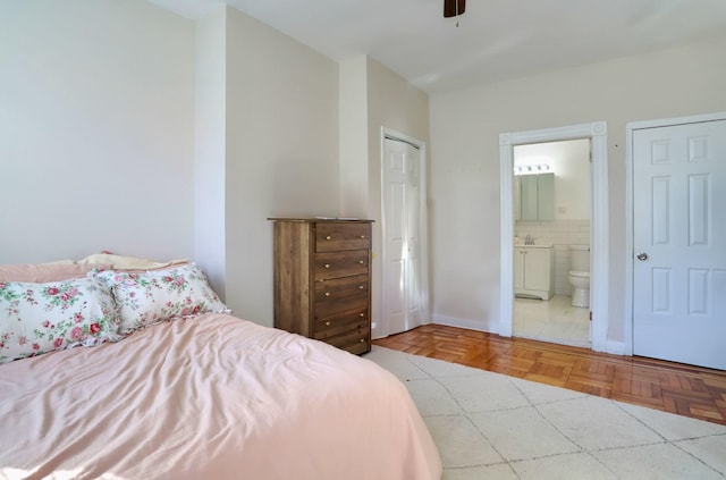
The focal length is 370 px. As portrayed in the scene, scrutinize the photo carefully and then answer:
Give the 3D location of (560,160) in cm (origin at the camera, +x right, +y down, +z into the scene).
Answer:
(307, -123, 571)

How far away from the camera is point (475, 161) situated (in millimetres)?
4070

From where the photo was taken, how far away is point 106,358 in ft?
4.94

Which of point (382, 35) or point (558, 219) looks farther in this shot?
point (558, 219)

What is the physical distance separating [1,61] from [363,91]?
2472 mm

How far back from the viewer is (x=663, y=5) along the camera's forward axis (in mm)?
2545

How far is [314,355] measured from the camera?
1.44 meters

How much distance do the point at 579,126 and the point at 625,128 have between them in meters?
0.37

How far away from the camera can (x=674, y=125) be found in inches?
122

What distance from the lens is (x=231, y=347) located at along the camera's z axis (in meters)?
1.59

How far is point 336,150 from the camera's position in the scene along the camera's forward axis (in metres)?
3.56

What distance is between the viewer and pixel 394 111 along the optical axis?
3.78 meters

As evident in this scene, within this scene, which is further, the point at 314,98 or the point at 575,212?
the point at 575,212

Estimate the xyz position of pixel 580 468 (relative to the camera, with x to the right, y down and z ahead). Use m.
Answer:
(1.01, 1.06, 1.71)

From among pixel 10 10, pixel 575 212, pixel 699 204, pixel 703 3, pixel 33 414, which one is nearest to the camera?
pixel 33 414

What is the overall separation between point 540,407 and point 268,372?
183 cm

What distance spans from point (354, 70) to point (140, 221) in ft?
7.50

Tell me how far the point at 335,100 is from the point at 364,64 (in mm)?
425

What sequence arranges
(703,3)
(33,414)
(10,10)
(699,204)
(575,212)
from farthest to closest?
(575,212)
(699,204)
(703,3)
(10,10)
(33,414)

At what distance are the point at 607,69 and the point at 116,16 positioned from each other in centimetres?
397

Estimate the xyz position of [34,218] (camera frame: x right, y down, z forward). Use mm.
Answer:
(-1853, -122, 2080)

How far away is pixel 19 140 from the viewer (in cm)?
202

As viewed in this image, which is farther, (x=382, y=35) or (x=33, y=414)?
(x=382, y=35)
